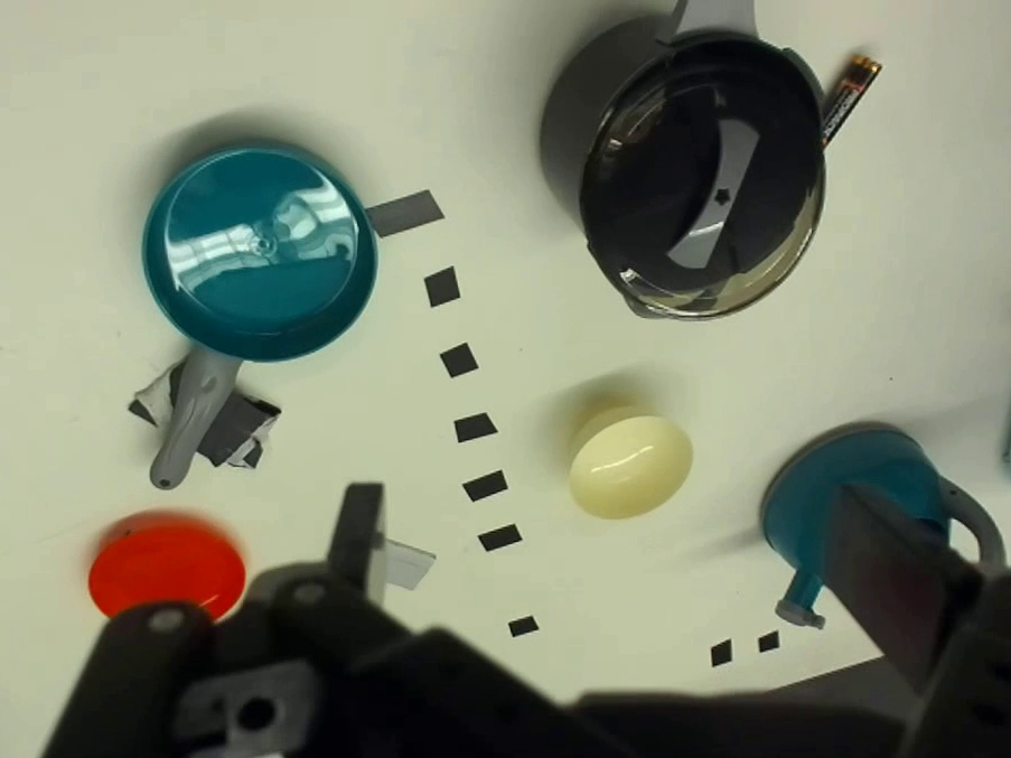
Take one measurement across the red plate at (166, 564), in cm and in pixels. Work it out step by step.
Actual size ~ 9.3 cm
Edge pixels: (91, 563), (244, 565)
Apparent size = sqrt((244 - 91)**2 + (565 - 563)**2) = 153 px
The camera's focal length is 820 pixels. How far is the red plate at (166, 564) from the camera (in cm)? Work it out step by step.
Depth = focal length * actual size / apparent size = 820 * 9.3 / 153 = 49.8 cm
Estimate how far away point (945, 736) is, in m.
0.081
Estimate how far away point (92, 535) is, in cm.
51.0
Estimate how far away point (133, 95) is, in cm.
37.7
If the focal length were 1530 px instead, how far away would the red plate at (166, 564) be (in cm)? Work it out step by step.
Depth = focal length * actual size / apparent size = 1530 * 9.3 / 153 = 93.0 cm
